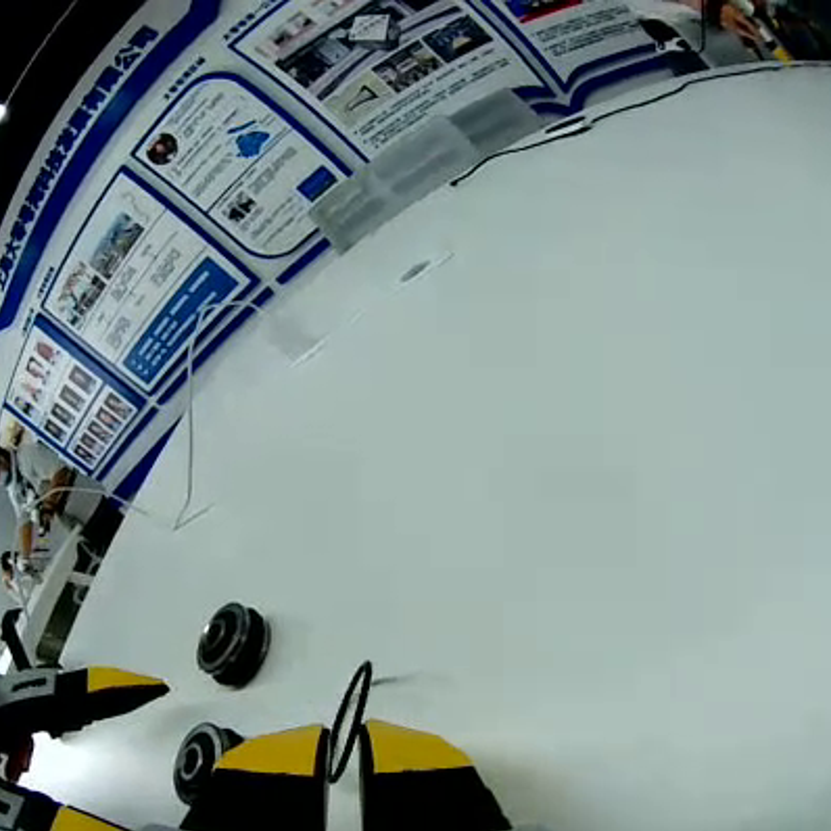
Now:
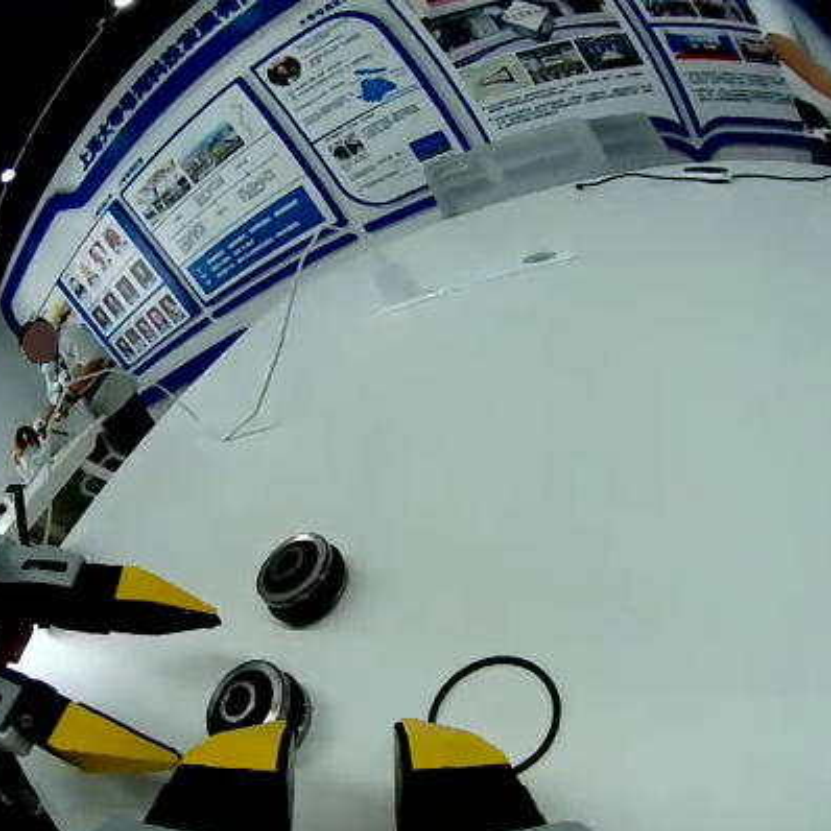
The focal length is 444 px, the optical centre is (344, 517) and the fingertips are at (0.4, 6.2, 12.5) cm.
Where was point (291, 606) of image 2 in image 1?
[225, 670]
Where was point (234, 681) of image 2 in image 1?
[188, 745]
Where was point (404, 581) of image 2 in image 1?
[321, 622]
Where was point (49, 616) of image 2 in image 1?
[41, 725]
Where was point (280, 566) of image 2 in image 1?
[210, 638]
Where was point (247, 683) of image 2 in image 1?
[196, 745]
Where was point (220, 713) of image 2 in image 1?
[180, 773]
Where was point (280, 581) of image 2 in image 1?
[212, 650]
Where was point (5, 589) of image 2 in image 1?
[3, 711]
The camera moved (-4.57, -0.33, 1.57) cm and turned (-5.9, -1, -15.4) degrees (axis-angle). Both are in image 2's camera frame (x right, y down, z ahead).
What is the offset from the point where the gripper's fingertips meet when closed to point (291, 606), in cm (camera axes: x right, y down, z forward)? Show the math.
Match in image 1: (225, 670)
Lens distortion: too large to triangulate
Estimated depth ≈ 19.3 cm
Right of the camera = (x - centre x) * depth / focal length = (291 - 344) * 19.3 / 444 = -2.3 cm
Down from the camera = (y - centre y) * depth / focal length = (606 - 517) * 19.3 / 444 = 3.9 cm
From the fingertips = (right, down, depth) - fingertips = (-2.3, 3.9, 19.3) - (0.4, 6.2, 12.5) = (-2.7, -2.3, 6.8) cm
Between the fingers? no
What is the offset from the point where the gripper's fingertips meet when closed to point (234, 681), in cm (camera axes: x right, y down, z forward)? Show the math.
Match in image 1: (188, 745)
Lens distortion: too large to triangulate
Estimated depth ≈ 17.0 cm
Right of the camera ≈ -4.5 cm
Down from the camera ≈ 6.8 cm
From the fingertips = (right, down, depth) - fingertips = (-4.5, 6.8, 17.0) - (0.4, 6.2, 12.5) = (-4.9, 0.6, 4.5) cm
Between the fingers? no
